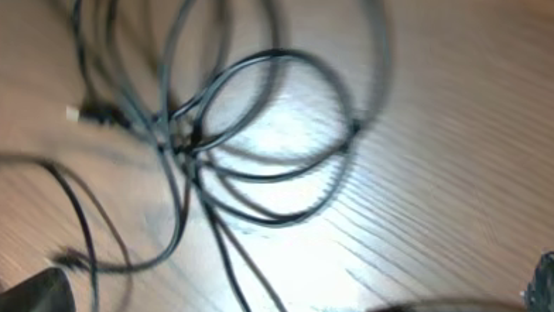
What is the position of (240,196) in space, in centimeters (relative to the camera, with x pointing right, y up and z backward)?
(-2.2, -2.5, -28.9)

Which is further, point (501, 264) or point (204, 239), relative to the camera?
point (204, 239)

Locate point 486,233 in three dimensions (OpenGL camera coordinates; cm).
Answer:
(11.0, -4.1, -23.8)

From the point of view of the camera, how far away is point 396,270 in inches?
10.37

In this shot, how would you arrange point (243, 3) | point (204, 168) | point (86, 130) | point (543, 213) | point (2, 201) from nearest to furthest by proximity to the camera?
1. point (543, 213)
2. point (243, 3)
3. point (204, 168)
4. point (86, 130)
5. point (2, 201)

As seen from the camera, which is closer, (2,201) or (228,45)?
(228,45)

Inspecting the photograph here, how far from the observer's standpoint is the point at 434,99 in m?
0.230

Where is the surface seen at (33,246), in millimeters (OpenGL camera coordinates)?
(-196, -72, -376)

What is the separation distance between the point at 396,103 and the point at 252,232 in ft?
0.398

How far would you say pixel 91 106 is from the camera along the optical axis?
314 mm

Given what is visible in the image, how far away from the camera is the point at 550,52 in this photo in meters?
0.205

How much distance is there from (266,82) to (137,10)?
94 mm

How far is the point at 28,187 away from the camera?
0.358 meters

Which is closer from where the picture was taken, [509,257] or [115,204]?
[509,257]

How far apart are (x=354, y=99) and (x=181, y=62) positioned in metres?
0.108

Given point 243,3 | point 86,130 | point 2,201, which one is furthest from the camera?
point 2,201

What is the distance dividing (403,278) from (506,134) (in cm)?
9.9

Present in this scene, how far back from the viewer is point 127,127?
307 millimetres

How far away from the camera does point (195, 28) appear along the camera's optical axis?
26.9cm

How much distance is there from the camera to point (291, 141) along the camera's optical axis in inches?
10.45

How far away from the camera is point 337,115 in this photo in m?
0.251

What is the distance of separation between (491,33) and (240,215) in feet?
0.577

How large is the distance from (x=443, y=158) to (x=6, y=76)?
1.006 feet
